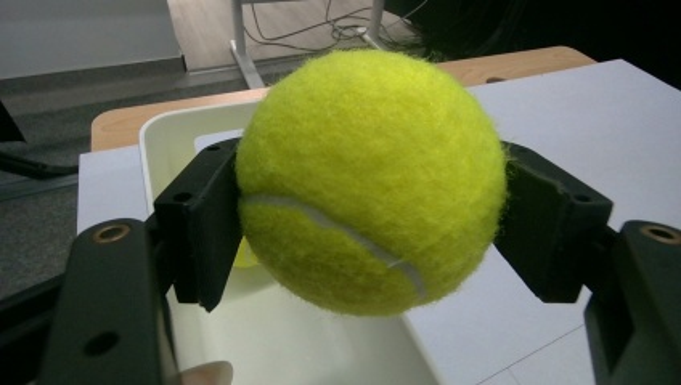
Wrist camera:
Is it the case that the yellow-green tennis ball seen at (371, 182) lies farther from the camera than the spot at pixel (216, 347)? Yes or no?
Answer:
No
How far does the white bin seen at (164, 137) lie from the point of view of this shot?
Answer:
23.6 centimeters
Which is the far one, the spot at pixel (89, 52) or the spot at pixel (664, 199)?
Answer:
The spot at pixel (89, 52)
Find the depth of the spot at pixel (550, 321).
Answer:
25.5 centimeters
Which of the spot at pixel (320, 45) and the spot at pixel (103, 178) is at the greater distance from the camera?
Answer:
The spot at pixel (320, 45)
